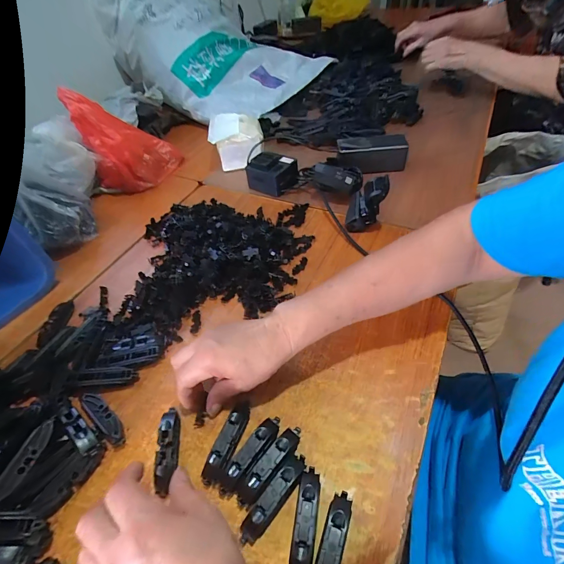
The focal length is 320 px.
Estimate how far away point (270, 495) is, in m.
0.274
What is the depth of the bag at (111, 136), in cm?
63.7
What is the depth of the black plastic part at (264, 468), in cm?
30.1
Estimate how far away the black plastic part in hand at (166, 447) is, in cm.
32.1
